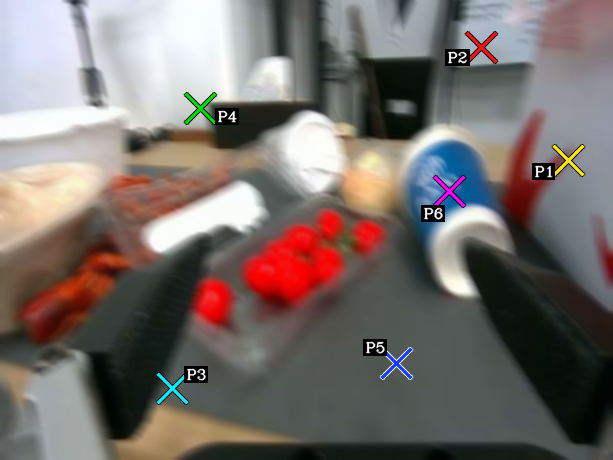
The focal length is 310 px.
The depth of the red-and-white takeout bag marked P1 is ten inches.
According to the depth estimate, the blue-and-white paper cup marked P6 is ten inches from the camera.
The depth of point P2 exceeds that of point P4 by sixty-one inches.
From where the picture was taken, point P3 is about eight inches away.
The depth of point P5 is eight inches.
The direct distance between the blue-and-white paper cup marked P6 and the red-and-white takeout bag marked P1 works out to four inches.
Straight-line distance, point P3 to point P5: six inches.
